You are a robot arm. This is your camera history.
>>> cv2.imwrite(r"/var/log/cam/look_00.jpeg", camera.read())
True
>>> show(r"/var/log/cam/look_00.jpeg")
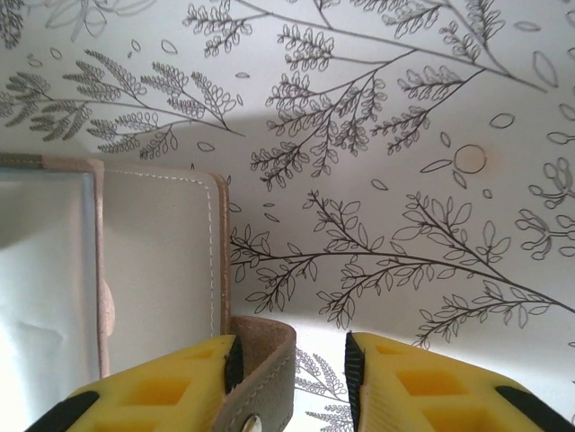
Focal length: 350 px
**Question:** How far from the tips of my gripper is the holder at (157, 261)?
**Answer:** Roughly 6.0 cm

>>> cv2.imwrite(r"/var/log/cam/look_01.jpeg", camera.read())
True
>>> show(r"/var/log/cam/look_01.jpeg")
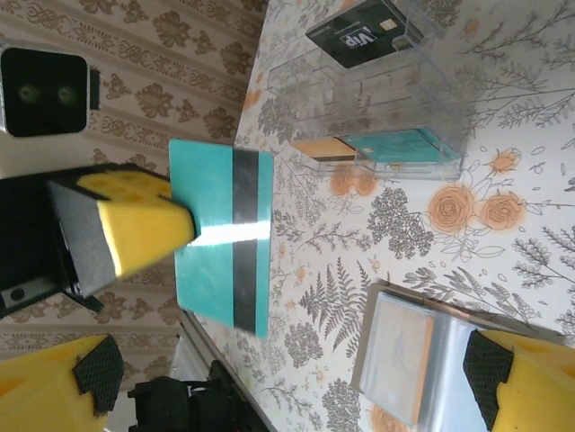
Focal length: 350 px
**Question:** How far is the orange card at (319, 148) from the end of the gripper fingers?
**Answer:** Roughly 32.8 cm

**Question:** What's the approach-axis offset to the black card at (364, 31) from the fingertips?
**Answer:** Roughly 24.0 cm

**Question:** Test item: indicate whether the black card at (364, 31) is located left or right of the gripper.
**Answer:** Right

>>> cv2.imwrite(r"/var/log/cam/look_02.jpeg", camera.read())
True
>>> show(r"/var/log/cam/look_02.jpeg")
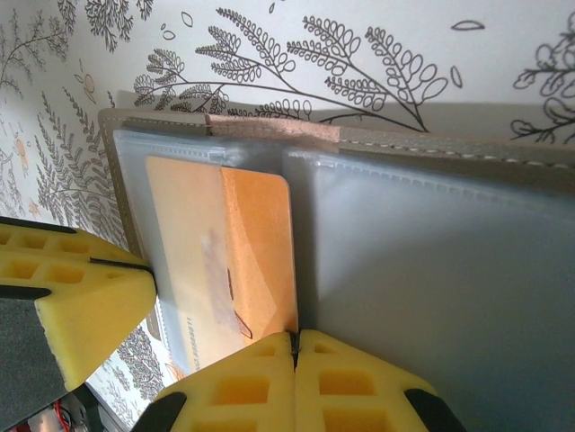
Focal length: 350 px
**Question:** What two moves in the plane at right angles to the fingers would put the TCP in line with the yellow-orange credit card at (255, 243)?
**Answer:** Left 1.0 cm, up 2.9 cm

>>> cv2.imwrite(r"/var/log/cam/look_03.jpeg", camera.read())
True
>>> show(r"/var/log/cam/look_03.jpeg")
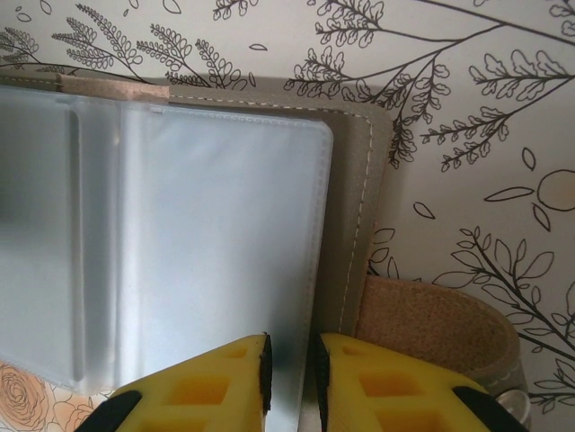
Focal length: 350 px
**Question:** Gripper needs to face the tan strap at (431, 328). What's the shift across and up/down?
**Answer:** Right 3.3 cm, up 1.1 cm

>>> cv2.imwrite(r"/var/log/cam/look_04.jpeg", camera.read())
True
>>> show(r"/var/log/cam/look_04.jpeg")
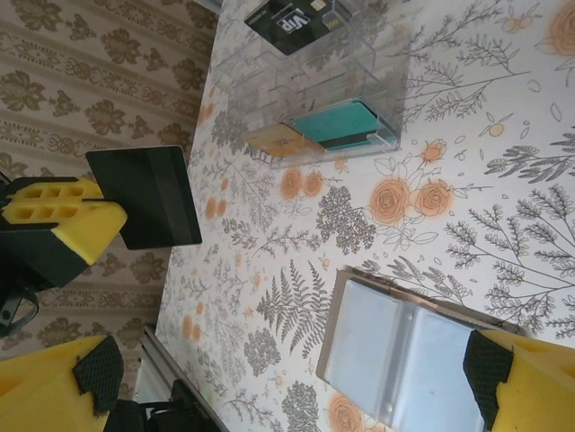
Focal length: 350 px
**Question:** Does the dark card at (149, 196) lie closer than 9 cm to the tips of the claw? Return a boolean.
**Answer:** False

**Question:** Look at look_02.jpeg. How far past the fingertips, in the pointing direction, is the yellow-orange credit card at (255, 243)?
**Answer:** Roughly 0.6 cm

